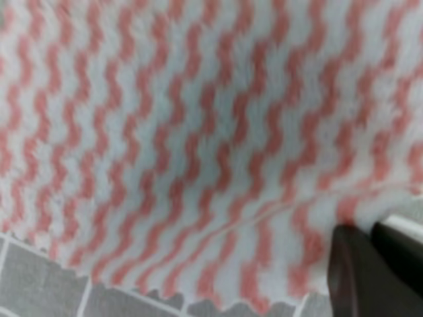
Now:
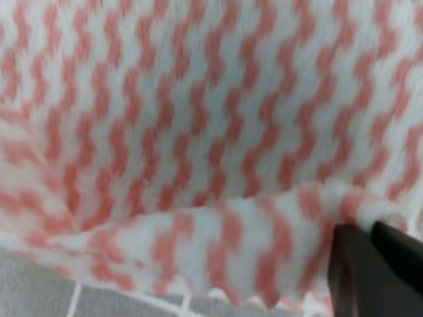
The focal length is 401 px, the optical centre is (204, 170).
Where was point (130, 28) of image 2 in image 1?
out of view
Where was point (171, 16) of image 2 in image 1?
out of view
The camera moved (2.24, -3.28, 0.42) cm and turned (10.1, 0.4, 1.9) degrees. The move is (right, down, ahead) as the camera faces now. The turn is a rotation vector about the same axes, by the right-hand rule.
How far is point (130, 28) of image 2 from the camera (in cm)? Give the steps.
Same point in image 1: out of view, so can't triangulate
Depth by eye ≈ 17.5 cm
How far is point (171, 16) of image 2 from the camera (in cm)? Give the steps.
Same point in image 1: out of view, so can't triangulate
Depth by eye ≈ 17.2 cm
